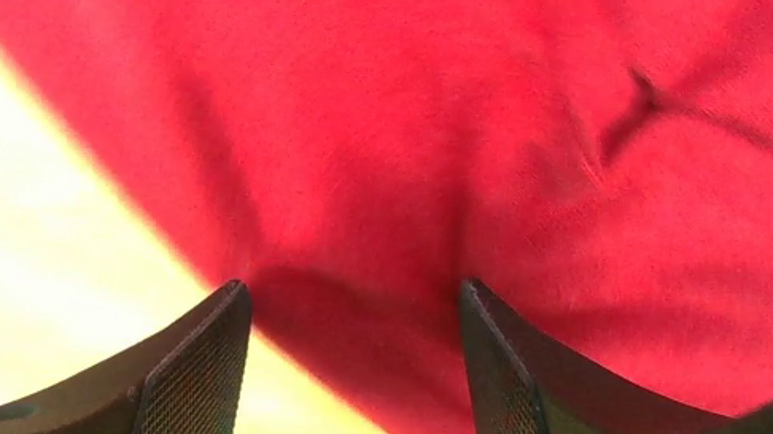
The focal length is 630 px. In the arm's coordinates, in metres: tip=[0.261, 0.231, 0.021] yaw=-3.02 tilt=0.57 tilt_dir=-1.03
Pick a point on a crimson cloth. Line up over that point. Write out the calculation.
Crimson cloth: pixel (560, 64)
Going straight down, the gripper lands at: (358, 282)
Error right in the picture ~ 0.043 m
Error up in the picture ~ 0.053 m
Picture right, in the arm's axes = (cos(yaw), sin(yaw)) = (cos(-3.02), sin(-3.02)) = (-0.993, -0.121)
Picture up, in the arm's axes = (-sin(yaw), cos(yaw)) = (0.121, -0.993)
Move = error right * picture right + error up * picture up = 0.043 * (-0.993, -0.121) + 0.053 * (0.121, -0.993) = (-0.036, -0.058) m
Goal = tip + move = (0.261, 0.231) + (-0.036, -0.058) = (0.225, 0.173) m
Distance to move = sqrt((-0.036)**2 + (-0.058)**2) = 0.068 m
Already lined up (within 0.02 m)? 0.068 >= 0.02, so no
